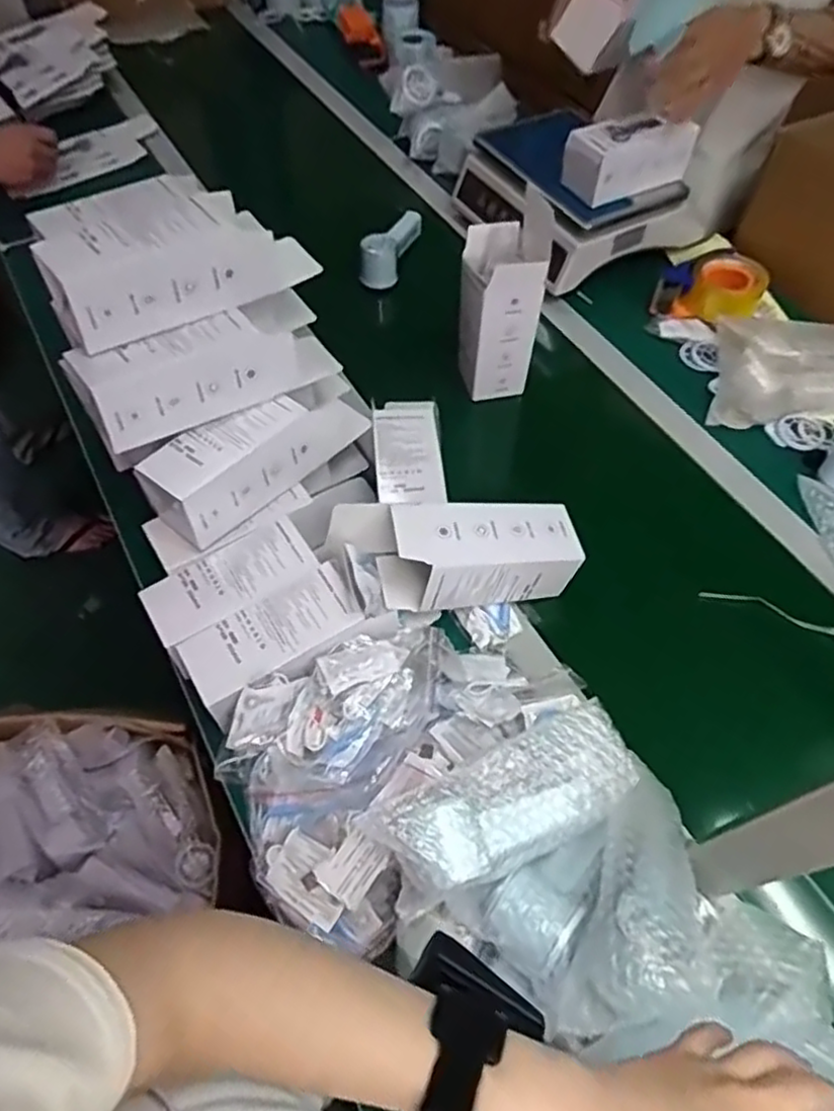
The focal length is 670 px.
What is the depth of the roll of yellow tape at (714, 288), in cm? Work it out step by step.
Opposite edges: (670, 314), (768, 272)
True span ≈ 15.3 cm
Apparent span = √((768 - 670)² + (314 - 272)²) = 107 px
Distance = focal length × true span / apparent span = 670 × 15.3 / 107 = 95.8 cm
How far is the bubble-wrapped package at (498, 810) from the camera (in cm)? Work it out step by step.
Opposite edges: (398, 864), (624, 744)
True span ≈ 19.9 cm
Apparent span = √((624 - 398)² + (864 - 744)²) = 256 px
Distance = focal length × true span / apparent span = 670 × 19.9 / 256 = 52.1 cm
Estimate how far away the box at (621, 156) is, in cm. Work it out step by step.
Opposite edges: (560, 175), (698, 135)
True span ≈ 19.7 cm
Apparent span = √((698 - 560)² + (175 - 135)²) = 144 px
Distance = focal length × true span / apparent span = 670 × 19.7 / 144 = 91.7 cm
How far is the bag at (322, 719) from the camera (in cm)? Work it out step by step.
Opposite edges: (218, 767), (441, 656)
True span ≈ 23.0 cm
Apparent span = √((441 - 218)² + (767 - 656)²) = 249 px
Distance = focal length × true span / apparent span = 670 × 23.0 / 249 = 61.9 cm
